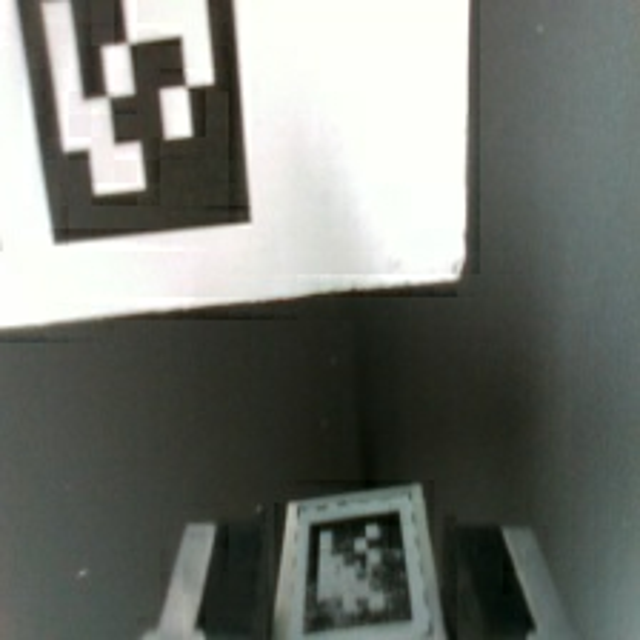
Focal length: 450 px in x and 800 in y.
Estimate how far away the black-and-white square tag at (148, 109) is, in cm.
10.2
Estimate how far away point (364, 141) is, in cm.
10.2
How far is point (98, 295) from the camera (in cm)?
11.0
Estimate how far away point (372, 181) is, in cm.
10.4
